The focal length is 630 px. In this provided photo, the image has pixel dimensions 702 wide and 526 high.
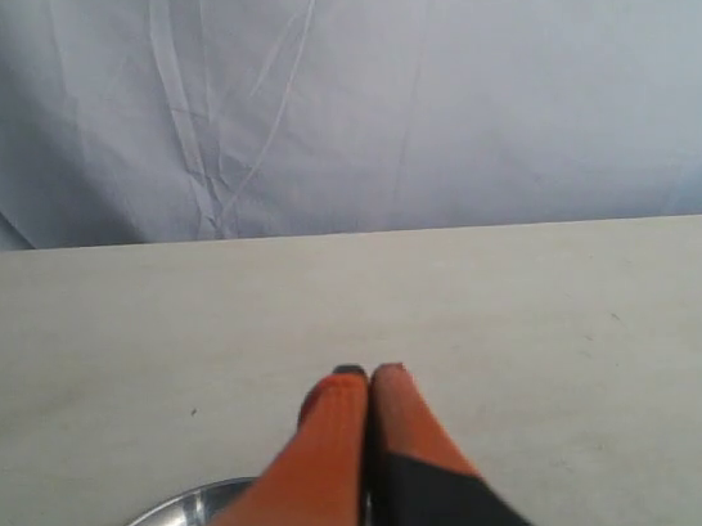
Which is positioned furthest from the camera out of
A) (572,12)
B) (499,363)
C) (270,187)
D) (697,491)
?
(270,187)

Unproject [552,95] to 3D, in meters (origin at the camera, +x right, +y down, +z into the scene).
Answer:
(0.276, -0.230, 0.858)

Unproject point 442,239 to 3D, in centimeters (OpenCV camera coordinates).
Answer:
(11.5, -2.9, 78.7)

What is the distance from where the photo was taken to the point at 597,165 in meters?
0.95

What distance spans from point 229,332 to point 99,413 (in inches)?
5.44

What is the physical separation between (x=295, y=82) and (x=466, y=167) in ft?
0.95

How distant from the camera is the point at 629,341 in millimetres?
633

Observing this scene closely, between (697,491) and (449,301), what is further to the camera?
(449,301)

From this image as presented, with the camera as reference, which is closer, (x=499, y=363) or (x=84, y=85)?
(x=499, y=363)

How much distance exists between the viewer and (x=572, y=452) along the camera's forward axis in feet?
1.66

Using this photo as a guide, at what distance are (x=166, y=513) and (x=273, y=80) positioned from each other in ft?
1.67

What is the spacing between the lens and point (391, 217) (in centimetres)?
95.6

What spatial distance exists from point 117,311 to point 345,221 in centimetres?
40.4

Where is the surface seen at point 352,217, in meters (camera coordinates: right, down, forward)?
(0.003, -0.067, 0.941)

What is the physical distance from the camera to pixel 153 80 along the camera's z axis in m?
0.74

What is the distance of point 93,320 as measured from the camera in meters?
0.61

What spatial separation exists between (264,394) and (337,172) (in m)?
0.41

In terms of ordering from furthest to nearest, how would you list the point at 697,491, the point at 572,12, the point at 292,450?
the point at 572,12 > the point at 697,491 > the point at 292,450

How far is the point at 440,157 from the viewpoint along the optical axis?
899mm

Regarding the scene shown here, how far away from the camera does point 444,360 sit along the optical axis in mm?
612

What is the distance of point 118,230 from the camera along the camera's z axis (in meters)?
0.87

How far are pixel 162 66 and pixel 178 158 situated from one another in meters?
0.13

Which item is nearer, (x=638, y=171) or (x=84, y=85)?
(x=84, y=85)
